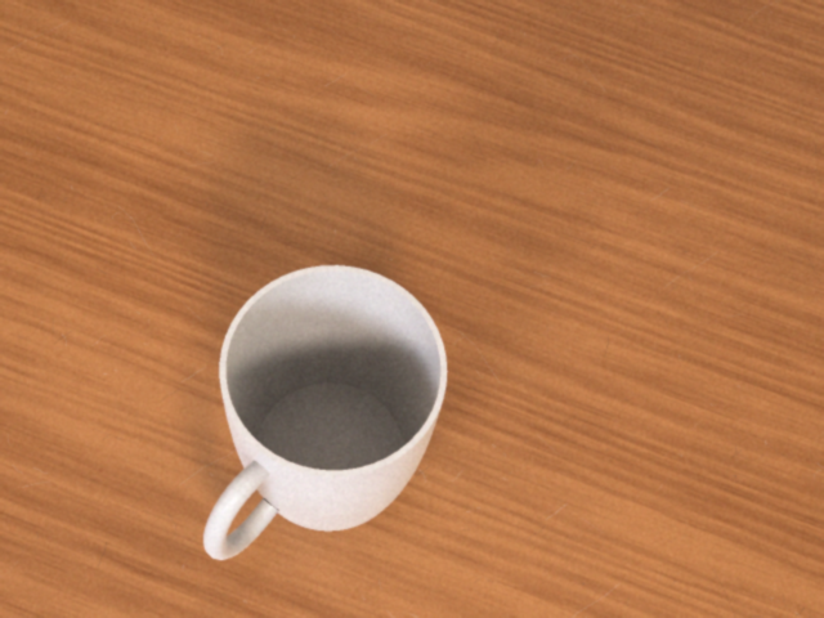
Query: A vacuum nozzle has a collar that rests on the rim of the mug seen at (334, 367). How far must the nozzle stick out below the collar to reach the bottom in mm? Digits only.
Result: 119
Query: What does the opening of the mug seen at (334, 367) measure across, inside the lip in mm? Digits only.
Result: 93
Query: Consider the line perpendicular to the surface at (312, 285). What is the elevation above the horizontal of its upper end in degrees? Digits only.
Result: 0
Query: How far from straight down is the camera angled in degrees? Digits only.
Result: 25
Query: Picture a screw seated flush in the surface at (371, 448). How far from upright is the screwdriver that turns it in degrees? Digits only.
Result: 0
